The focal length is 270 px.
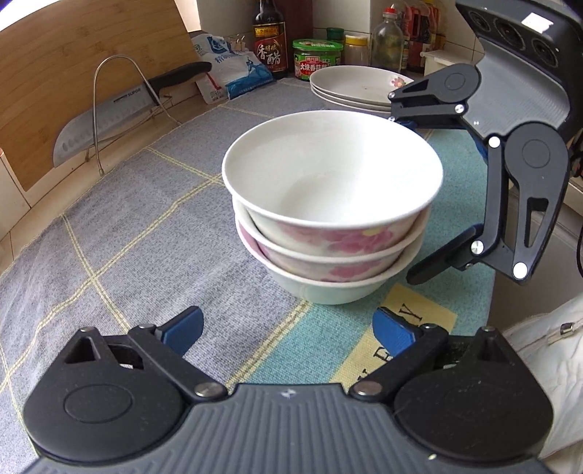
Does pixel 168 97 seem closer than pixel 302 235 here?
No

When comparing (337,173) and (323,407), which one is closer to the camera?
(323,407)

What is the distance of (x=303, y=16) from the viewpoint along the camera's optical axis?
0.45m

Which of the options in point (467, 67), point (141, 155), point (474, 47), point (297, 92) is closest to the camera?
point (467, 67)

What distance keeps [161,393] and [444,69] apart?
24.5 centimetres

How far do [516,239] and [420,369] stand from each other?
83 mm

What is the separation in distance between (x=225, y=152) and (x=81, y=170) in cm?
25.2

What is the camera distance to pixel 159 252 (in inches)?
8.16

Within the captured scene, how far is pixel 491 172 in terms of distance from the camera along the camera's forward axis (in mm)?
113

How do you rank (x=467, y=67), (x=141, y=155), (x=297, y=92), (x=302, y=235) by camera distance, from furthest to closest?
(x=297, y=92) → (x=141, y=155) → (x=467, y=67) → (x=302, y=235)

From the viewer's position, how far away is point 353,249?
0.10 metres

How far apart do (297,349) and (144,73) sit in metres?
0.42

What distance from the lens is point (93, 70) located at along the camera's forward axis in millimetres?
244

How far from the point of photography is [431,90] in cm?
15.7

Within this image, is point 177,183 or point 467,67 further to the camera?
point 177,183

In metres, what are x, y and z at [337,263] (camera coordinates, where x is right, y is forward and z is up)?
(0.020, 0.108, -0.008)

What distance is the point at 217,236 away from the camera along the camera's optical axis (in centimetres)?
21.5

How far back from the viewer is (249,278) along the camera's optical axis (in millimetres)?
188

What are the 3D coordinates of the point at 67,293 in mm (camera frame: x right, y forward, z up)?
(-198, 181, -44)

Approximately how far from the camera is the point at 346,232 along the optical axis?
0.314 feet

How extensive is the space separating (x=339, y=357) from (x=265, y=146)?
0.14 meters

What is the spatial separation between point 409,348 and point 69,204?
0.39 meters

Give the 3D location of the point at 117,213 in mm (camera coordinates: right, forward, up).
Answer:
(-180, 244, 33)
